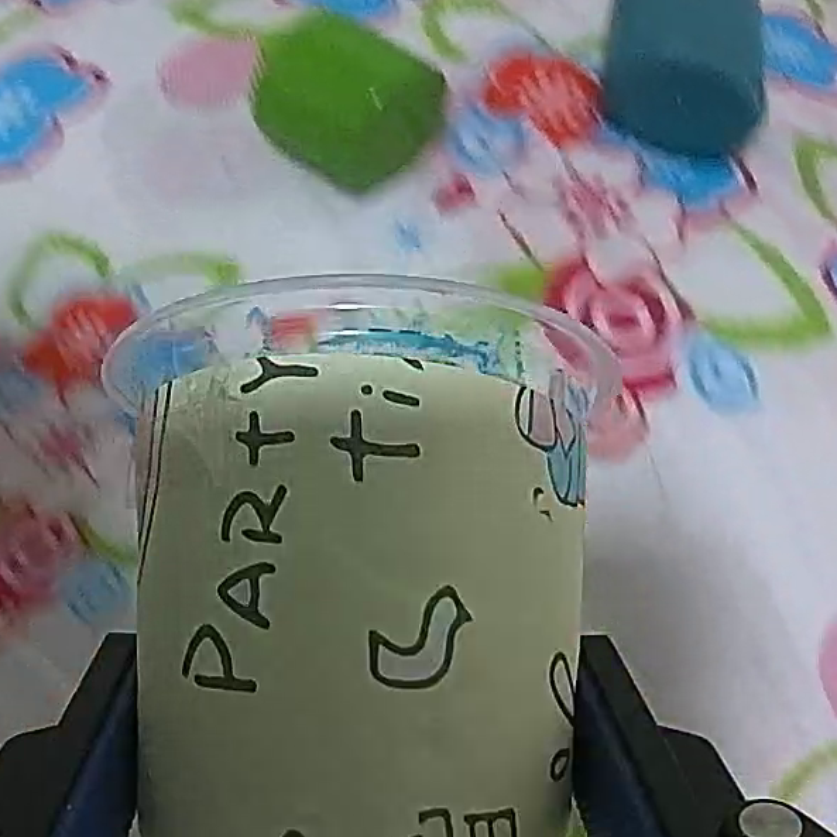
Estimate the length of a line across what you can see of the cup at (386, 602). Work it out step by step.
Actual span ≈ 5.3 cm
Edges: (138, 597), (578, 606)
Apparent span = √((578 − 138)² + (606 − 597)²) = 440 px
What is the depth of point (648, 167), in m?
0.308
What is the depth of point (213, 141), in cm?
31.0
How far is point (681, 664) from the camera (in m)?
0.203
